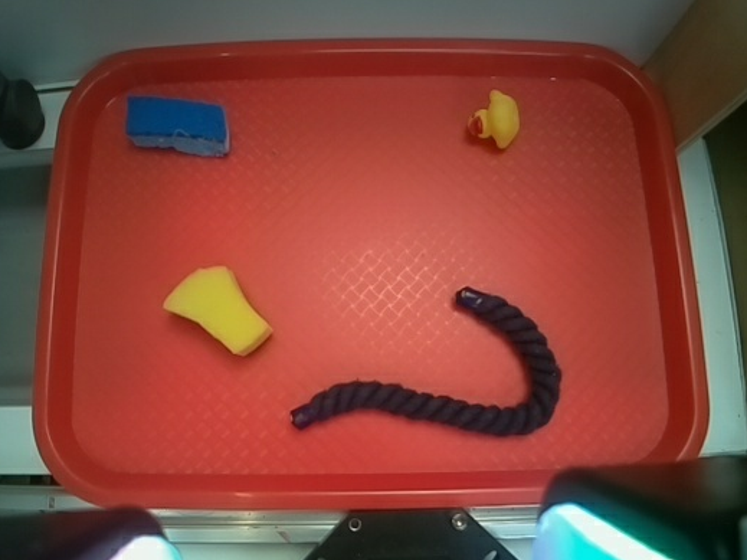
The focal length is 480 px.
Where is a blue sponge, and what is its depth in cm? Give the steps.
Pixel: (179, 123)
Opposite edges: (176, 149), (181, 99)
Span in the image = sqrt((181 - 176)**2 + (149 - 99)**2) = 50 px
Actual span ~ 3.3 cm
Distance from the camera = focal length * actual span / span in the image = 480 * 3.3 / 50 = 31.7 cm
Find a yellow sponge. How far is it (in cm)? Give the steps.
Pixel: (220, 310)
Opposite edges: (185, 277), (255, 348)
Span in the image = sqrt((255 - 185)**2 + (348 - 277)**2) = 100 px
Actual span ~ 5.7 cm
Distance from the camera = focal length * actual span / span in the image = 480 * 5.7 / 100 = 27.4 cm
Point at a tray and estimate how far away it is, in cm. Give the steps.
Pixel: (359, 225)
Opposite edges: (43, 274), (693, 274)
Span in the image = 693 - 43 = 650 px
Actual span ~ 40.4 cm
Distance from the camera = focal length * actual span / span in the image = 480 * 40.4 / 650 = 29.8 cm
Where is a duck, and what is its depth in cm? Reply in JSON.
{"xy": [497, 120], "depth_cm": 29.0}
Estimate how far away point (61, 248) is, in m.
0.29
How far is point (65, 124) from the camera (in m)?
0.30
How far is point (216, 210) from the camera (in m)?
0.30
